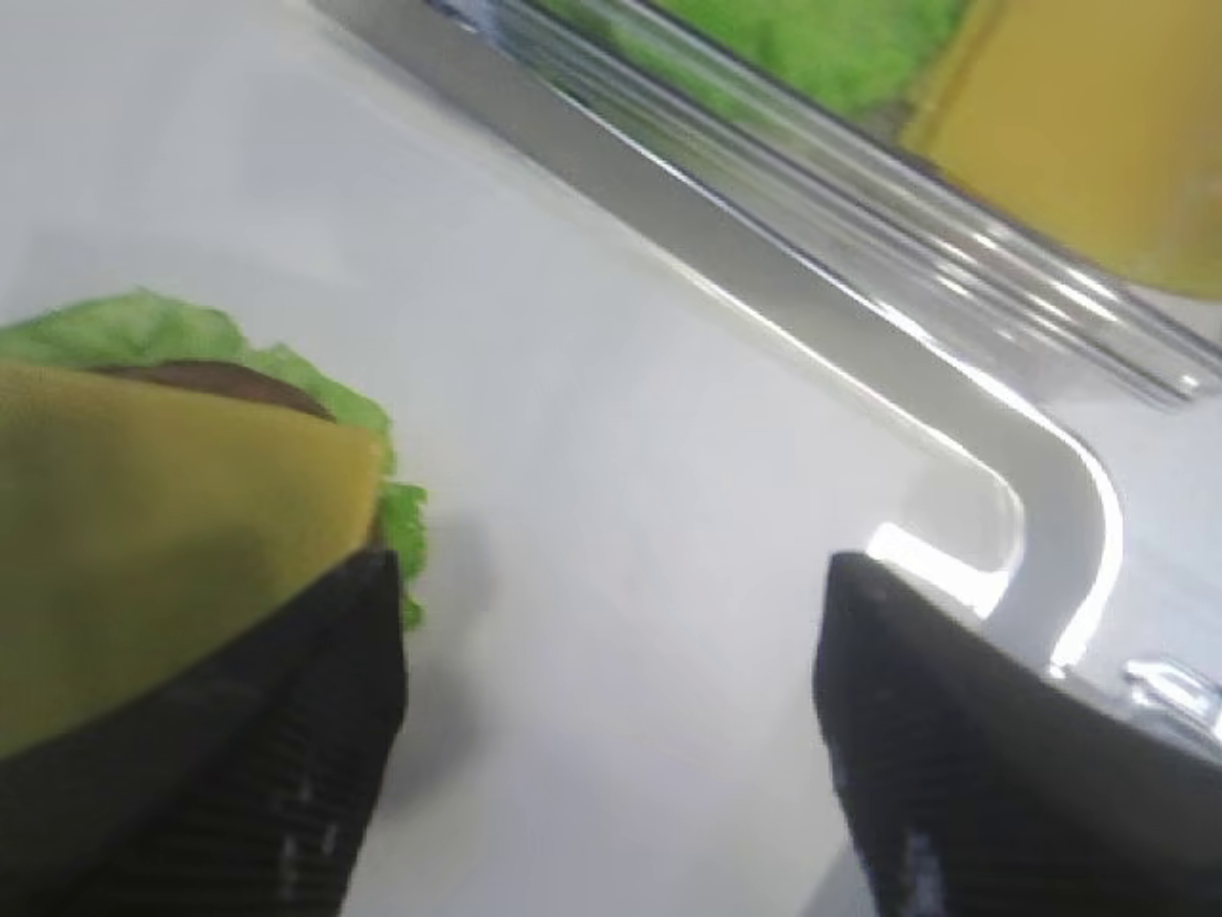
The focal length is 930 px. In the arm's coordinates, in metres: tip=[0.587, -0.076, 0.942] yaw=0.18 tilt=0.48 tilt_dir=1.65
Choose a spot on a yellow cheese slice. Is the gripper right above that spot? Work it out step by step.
Yellow cheese slice: at (167, 514)
Spot straight below the gripper: (587, 576)
Gap right in the picture ≈ -0.082 m
Gap up in the picture ≈ 0.014 m
Picture right, in the arm's axes = (cos(yaw), sin(yaw)) = (cos(0.18), sin(0.18)) = (0.984, 0.179)
Picture up, in the arm's axes = (-sin(yaw), cos(yaw)) = (-0.179, 0.984)
Move = gap right × picture right + gap up × picture up = -0.082 × (0.984, 0.179) + 0.014 × (-0.179, 0.984) = (-0.083, -0.001) m
Goal = tip + move = (0.587, -0.076) + (-0.083, -0.001) = (0.504, -0.077) m
Length of the move = √((-0.083)² + (-0.001)²) = 0.083 m
Lined up (within 0.02 m)? 0.083 ≥ 0.02, so no
